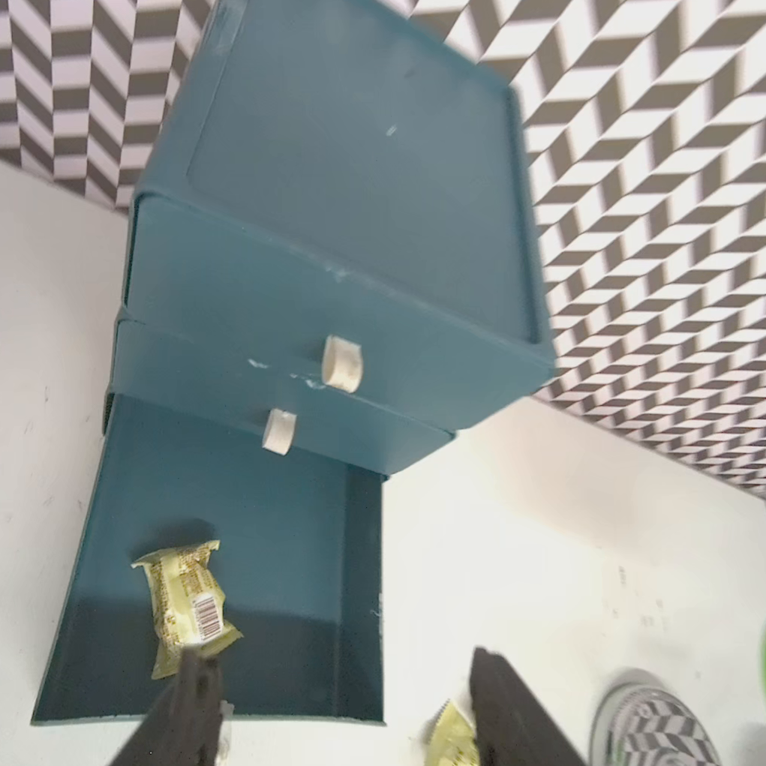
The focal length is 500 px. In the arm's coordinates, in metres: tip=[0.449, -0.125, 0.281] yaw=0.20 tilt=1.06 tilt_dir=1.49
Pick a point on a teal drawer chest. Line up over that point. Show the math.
Teal drawer chest: pixel (336, 210)
Spot straight below the gripper: (119, 678)
Error right in the image ≈ 0.026 m
Error up in the image ≈ 0.152 m
Image right, in the arm's axes = (cos(yaw), sin(yaw)) = (cos(0.20), sin(0.20)) = (0.980, 0.199)
Image up, in the arm's axes = (-sin(yaw), cos(yaw)) = (-0.199, 0.980)
Move = error right × image right + error up × image up = 0.026 × (0.980, 0.199) + 0.152 × (-0.199, 0.980) = (-0.005, 0.154) m
Goal = tip + move = (0.449, -0.125) + (-0.005, 0.154) = (0.444, 0.029) m
Distance to move = √((-0.005)² + 0.154²) = 0.154 m
Lined up before the move (within 0.02 m)? 0.154 ≥ 0.02, so no
